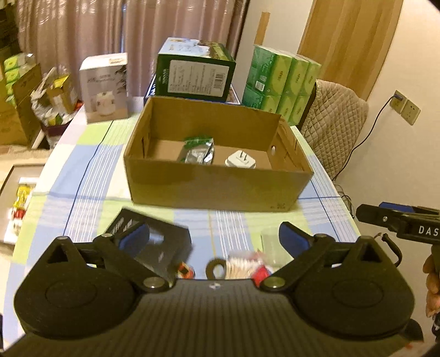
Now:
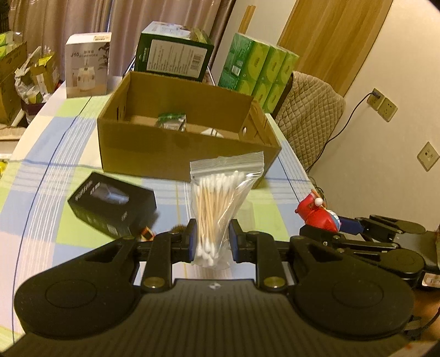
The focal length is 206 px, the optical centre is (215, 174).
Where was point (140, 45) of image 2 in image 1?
[158, 66]
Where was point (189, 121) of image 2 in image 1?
[216, 143]
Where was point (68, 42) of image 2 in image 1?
[82, 67]
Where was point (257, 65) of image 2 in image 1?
[280, 78]
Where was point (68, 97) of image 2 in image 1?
[88, 122]
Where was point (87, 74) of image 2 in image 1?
[106, 98]
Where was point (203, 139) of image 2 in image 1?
[233, 171]
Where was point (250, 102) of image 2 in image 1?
[278, 121]
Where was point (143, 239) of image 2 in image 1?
[179, 274]
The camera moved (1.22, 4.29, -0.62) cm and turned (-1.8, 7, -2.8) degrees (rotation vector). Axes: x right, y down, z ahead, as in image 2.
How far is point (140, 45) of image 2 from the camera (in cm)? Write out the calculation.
In image 1: (158, 66)
Lens distortion: too large to triangulate
Depth by eye ≈ 42.4 cm
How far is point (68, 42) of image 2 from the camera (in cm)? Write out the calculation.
In image 1: (82, 67)
Lens distortion: too large to triangulate
Depth by eye ≈ 34.9 cm
